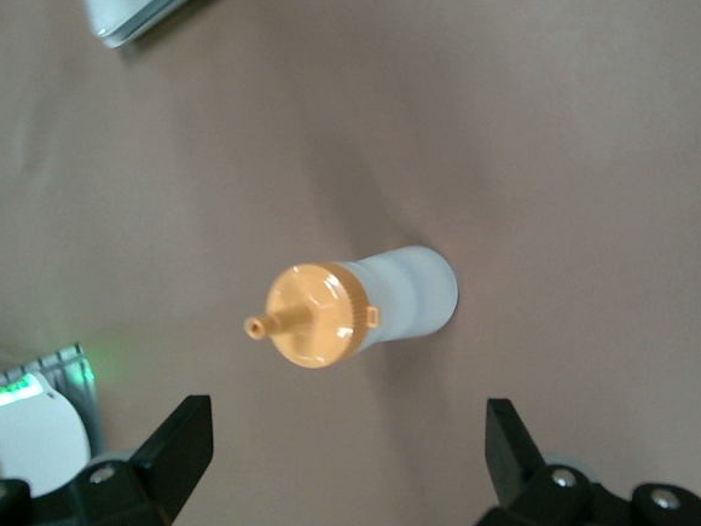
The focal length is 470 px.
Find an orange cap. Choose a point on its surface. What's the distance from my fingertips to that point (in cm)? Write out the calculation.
Where the fingertips would meet: pixel (352, 408), depth ~ 16.4 cm
Orange cap: pixel (317, 319), depth ~ 23.5 cm
Forward = object depth - fingertip depth = 23.5 - 16.4 = 7.1 cm
Right of the fingertips ~ -2.3 cm
Down from the fingertips ~ -1.9 cm
Distance = sqrt(forward**2 + right**2 + down**2) = sqrt(7.1**2 + (-2.3)**2 + (-1.9)**2) = 7.7 cm
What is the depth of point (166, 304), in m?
0.498
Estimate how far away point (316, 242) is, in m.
0.420
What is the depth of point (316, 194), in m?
0.421
